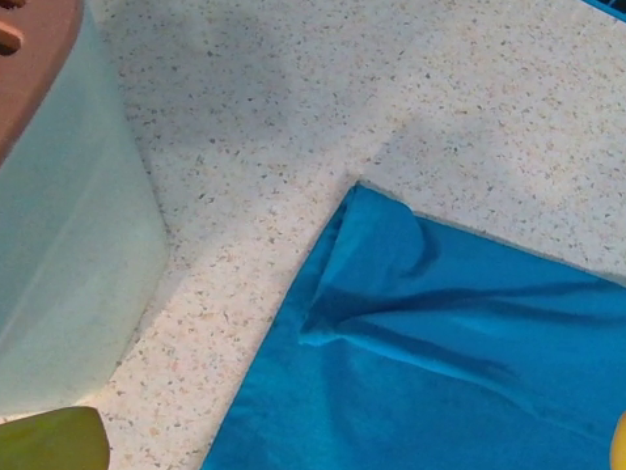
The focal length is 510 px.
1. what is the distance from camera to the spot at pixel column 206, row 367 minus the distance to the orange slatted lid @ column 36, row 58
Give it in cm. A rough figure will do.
18
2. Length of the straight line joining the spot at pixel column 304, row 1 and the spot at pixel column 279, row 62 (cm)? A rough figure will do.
6
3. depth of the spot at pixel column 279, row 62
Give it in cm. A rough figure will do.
36
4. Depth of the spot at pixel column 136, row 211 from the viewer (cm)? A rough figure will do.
23
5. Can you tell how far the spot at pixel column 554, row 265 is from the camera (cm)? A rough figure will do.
34
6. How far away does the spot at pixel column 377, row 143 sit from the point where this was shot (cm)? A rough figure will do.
35
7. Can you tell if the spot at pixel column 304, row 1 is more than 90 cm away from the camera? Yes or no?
No
